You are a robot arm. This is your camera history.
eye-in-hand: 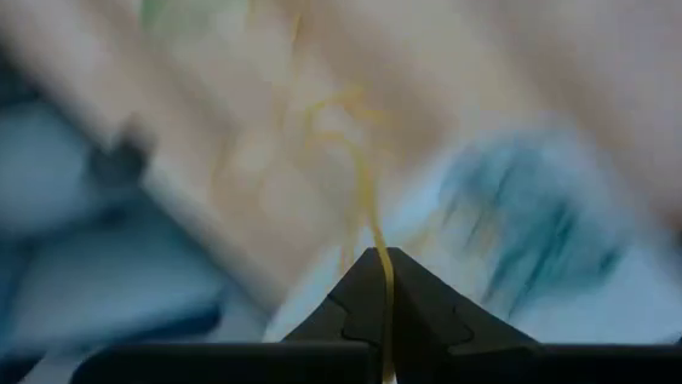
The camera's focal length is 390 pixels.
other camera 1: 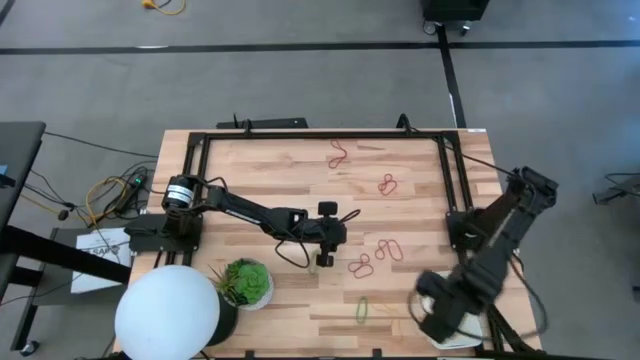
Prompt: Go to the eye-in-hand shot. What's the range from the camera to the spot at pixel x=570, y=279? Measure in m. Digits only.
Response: 0.250

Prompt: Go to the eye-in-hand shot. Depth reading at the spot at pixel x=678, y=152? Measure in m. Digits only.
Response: 0.232

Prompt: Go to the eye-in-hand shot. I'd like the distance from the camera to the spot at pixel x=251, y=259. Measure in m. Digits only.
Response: 0.301

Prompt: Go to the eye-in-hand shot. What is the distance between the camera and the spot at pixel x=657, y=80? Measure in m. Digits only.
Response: 0.220

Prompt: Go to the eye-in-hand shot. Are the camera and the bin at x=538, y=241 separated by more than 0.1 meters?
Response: yes

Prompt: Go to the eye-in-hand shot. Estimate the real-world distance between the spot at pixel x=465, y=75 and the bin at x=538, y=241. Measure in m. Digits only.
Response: 0.117

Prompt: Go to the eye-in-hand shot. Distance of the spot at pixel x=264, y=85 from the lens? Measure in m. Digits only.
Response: 0.250

